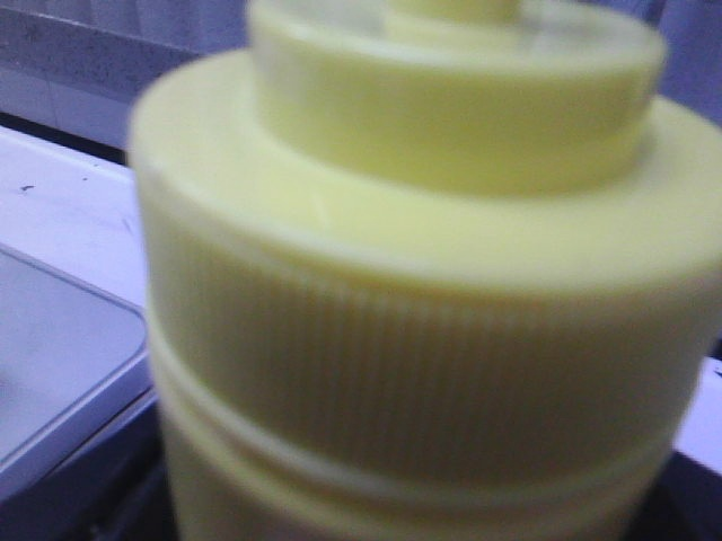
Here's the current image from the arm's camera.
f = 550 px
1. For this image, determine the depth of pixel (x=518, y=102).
roughly 74 mm
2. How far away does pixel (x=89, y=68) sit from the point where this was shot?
roughly 382 mm
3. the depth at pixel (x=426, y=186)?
roughly 70 mm
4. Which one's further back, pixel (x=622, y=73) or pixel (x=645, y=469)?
pixel (x=622, y=73)
